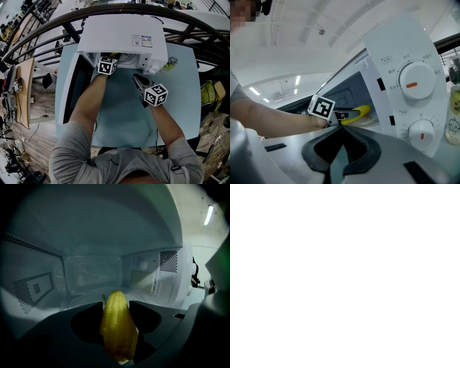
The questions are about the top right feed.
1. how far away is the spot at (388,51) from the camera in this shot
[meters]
~0.063m
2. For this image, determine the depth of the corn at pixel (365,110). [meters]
~0.273m
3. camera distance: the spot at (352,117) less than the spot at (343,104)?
yes
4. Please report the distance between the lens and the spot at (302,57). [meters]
~1.984m
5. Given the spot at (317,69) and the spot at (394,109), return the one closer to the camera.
the spot at (394,109)
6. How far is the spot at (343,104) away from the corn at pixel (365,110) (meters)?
~0.215m
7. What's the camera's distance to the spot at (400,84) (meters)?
~0.064m
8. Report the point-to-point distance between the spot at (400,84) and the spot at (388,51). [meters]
~0.043m
